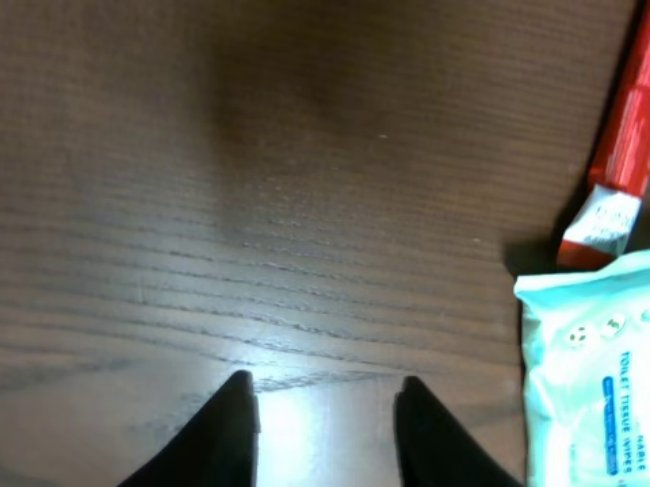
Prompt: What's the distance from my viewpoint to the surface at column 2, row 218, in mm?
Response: 156

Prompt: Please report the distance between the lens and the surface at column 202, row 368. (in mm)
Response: 179

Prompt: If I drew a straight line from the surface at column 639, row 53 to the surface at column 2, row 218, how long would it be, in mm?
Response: 243

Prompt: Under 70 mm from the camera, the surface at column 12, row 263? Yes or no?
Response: No.

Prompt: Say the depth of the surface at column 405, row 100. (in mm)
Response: 166

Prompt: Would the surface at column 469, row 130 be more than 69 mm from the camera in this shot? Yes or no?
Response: Yes.

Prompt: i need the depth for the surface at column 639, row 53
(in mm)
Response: 164

